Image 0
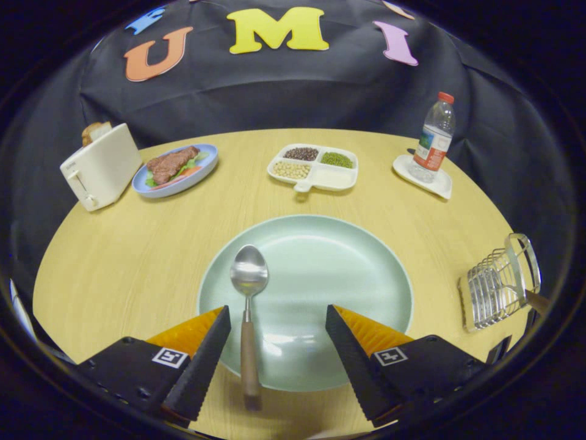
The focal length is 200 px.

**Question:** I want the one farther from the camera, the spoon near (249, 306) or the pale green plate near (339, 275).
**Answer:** The pale green plate.

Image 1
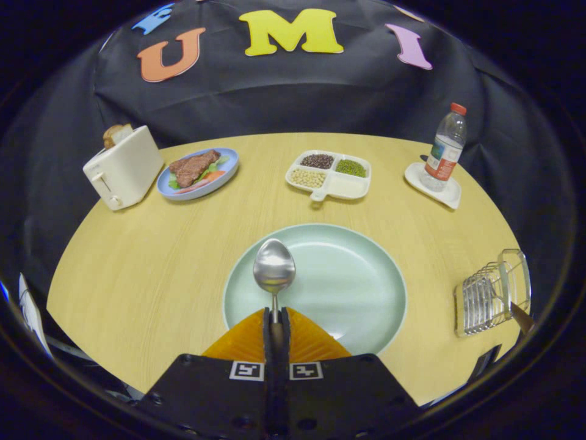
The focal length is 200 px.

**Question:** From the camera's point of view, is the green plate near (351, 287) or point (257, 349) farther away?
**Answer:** The green plate near (351, 287).

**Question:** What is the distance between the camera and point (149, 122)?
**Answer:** 57 centimeters.

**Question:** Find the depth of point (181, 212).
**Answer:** 34 centimeters.

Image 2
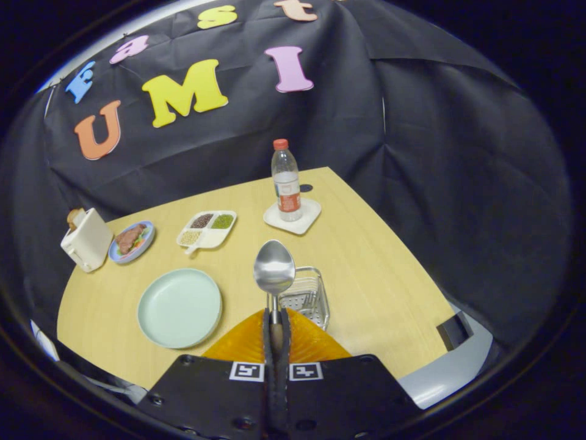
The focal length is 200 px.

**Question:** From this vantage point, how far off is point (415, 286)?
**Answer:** 29 centimeters.

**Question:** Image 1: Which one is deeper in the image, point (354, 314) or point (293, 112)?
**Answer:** Point (293, 112).

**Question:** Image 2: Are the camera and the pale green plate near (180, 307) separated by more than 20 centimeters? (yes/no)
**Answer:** Yes.

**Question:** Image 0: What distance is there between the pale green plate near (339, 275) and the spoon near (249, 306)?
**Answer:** 10 centimeters.

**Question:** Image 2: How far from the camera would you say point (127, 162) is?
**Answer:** 65 centimeters.

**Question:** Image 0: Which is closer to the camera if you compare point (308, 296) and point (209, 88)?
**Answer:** Point (308, 296).

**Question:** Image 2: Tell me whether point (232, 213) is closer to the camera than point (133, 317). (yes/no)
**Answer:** No.

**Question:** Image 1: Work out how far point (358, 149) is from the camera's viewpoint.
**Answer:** 51 centimeters.

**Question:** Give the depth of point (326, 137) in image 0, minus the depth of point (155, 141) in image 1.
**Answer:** -12 centimeters.

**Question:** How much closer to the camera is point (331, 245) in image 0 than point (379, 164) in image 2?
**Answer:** 72 centimeters.

